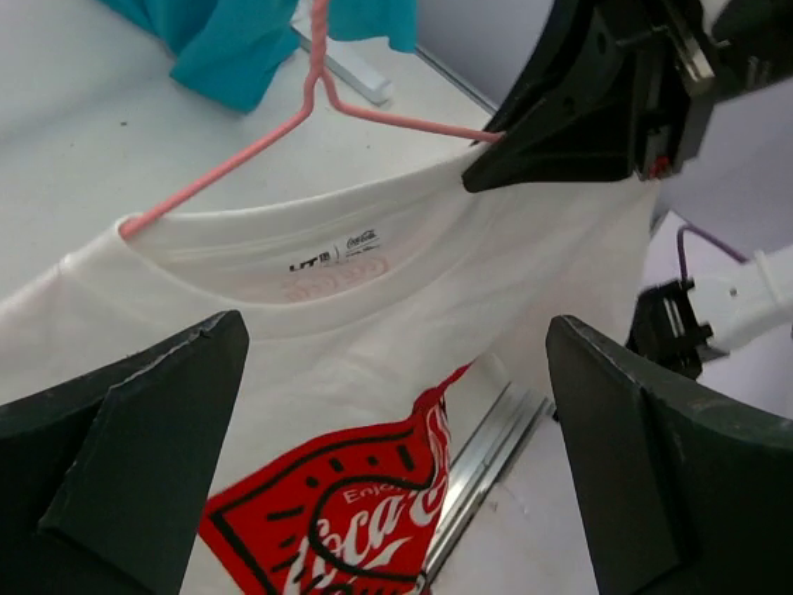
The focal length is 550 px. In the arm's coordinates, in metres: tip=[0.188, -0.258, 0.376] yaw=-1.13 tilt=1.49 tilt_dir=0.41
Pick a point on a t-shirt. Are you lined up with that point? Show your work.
T-shirt: pixel (373, 289)
Spot straight below the gripper: (274, 502)
Gap right in the image: about 0.025 m
Gap up in the image: about 0.088 m
Image right, in the arm's axes = (cos(yaw), sin(yaw)) = (cos(-1.13), sin(-1.13)) = (0.427, -0.904)
Image up, in the arm's axes = (-sin(yaw), cos(yaw)) = (0.904, 0.427)
Move = gap right * image right + gap up * image up = 0.025 * (0.427, -0.904) + 0.088 * (0.904, 0.427) = (0.090, 0.015) m
New position = tip + move = (0.188, -0.258) + (0.090, 0.015) = (0.278, -0.243) m
Length of the move = sqrt(0.090^2 + 0.015^2) = 0.091 m
Lined up (within 0.02 m)? 0.091 >= 0.02, so no
